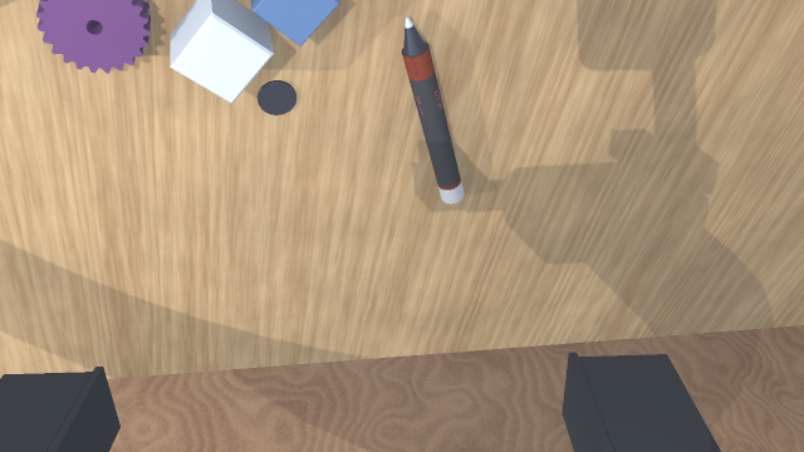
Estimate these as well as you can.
Is the marker at column 431, row 113 less than 0.82 m from where the fingers end?
Answer: Yes.
Fingertips: closer than 0.4 m to the cube at column 220, row 47?
Answer: Yes.
From the jaws, how far left or right is the gear at column 96, row 30, in m? Roughly is fine. Reply in plain English.
Answer: Probably 0.14 m left.
